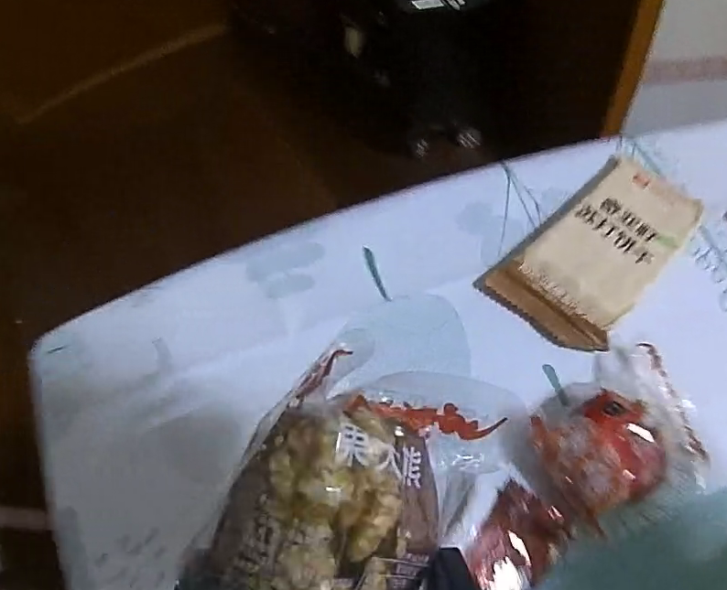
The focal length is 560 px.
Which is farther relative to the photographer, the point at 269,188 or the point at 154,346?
the point at 269,188

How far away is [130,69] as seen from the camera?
1.14 m

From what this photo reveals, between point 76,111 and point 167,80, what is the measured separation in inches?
8.80

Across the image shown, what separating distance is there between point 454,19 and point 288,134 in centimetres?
48.7

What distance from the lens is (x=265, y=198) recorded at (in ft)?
3.79

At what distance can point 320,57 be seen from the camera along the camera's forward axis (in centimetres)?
124.6

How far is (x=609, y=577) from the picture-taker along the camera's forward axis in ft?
0.62

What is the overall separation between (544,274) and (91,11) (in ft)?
3.77

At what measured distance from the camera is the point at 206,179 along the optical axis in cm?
119.0

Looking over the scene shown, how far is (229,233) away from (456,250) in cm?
91.3

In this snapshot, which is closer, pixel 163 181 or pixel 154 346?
pixel 154 346

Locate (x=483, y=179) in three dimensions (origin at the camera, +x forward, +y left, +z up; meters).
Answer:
(0.283, -0.062, 0.061)

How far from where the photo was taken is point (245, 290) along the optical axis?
0.26 meters

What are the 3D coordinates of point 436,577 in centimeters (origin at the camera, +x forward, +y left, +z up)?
(9.3, -1.4, -5.1)

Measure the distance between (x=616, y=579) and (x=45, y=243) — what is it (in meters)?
1.29

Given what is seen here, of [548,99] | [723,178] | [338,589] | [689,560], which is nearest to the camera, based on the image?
[338,589]

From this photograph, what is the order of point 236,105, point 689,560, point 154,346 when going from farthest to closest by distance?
point 236,105 > point 154,346 > point 689,560

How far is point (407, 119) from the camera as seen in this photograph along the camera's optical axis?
1084 mm

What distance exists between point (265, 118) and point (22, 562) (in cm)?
106.2

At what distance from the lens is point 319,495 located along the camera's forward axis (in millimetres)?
89

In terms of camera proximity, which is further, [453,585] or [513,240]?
[513,240]

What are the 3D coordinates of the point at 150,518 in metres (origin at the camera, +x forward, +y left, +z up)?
(0.210, 0.089, -0.091)

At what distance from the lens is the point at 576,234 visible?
10.01 inches
